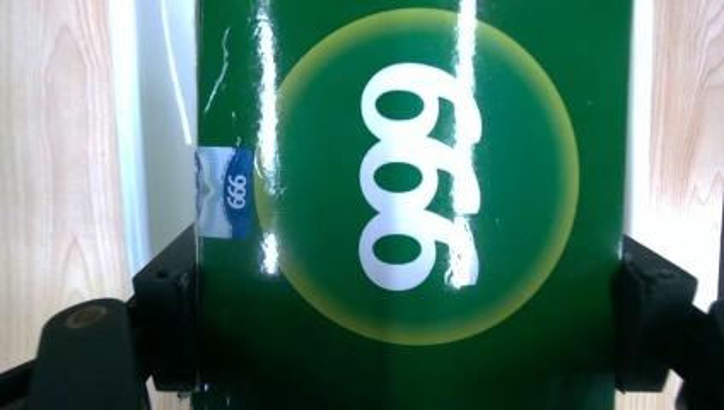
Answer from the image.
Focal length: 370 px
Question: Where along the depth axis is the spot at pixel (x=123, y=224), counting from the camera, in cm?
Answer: 23.0 cm

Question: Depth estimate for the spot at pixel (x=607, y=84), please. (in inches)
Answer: 2.2 in

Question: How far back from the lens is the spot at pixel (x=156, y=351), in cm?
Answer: 6.4 cm

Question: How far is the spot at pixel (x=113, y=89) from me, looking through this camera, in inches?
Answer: 8.8 in

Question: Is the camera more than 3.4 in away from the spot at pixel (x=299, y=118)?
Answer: No

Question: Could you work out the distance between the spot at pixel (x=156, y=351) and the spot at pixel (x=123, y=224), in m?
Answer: 0.201 m

